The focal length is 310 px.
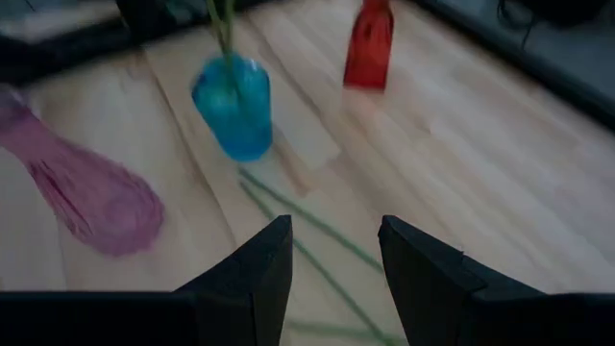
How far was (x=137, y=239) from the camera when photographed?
0.864ft

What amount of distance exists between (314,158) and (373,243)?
105 mm

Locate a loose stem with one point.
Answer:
(330, 278)

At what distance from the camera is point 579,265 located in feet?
0.822

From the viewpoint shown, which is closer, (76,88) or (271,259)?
(271,259)

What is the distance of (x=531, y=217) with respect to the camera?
0.903 feet

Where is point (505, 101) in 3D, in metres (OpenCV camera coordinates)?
(0.225, -0.084, 0.357)

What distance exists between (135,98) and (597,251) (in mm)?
495

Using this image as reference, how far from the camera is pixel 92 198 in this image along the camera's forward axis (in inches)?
8.69

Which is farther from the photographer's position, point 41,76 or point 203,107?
point 41,76

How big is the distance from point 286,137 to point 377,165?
100 millimetres

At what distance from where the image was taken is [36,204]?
0.986ft

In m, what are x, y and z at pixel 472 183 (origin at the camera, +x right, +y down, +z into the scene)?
(0.155, 0.008, 0.297)

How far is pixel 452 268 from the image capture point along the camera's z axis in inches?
2.65

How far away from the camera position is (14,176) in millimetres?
320

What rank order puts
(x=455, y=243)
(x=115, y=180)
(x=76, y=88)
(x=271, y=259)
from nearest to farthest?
(x=271, y=259)
(x=115, y=180)
(x=455, y=243)
(x=76, y=88)

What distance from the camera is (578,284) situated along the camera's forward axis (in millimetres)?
243

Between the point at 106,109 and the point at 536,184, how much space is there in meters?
0.476
